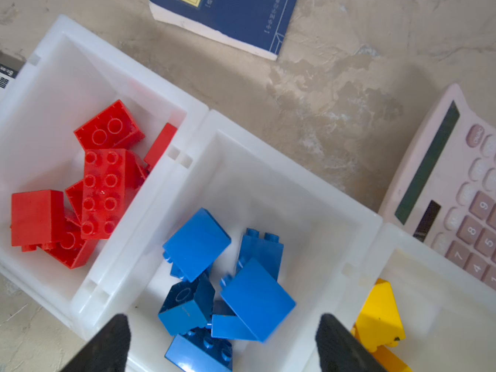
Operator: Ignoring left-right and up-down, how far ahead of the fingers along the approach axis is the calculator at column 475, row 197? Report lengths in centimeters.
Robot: 11.1 cm more.
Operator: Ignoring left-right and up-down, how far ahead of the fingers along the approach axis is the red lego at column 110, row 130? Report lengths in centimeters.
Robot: 15.2 cm more.
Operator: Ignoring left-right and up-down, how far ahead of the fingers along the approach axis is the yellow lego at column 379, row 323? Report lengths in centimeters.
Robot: 5.7 cm more.
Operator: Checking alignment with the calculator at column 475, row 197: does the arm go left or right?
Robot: right
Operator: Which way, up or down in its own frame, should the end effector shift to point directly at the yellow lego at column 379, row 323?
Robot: Move the gripper down.
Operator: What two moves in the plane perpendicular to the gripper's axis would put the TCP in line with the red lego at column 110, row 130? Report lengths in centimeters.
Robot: It's 9.4 cm to the left and 3.3 cm up in the gripper's frame.
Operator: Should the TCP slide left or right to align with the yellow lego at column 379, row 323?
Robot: Right, judging by the image.
